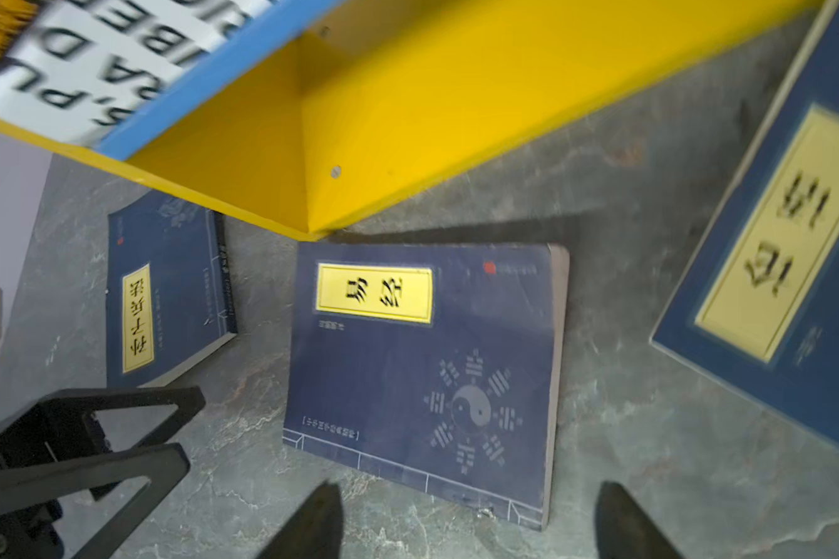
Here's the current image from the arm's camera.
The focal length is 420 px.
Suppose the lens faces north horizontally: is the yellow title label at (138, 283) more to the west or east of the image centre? west
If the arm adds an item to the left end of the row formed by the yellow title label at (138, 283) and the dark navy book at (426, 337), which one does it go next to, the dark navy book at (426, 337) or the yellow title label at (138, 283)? the yellow title label
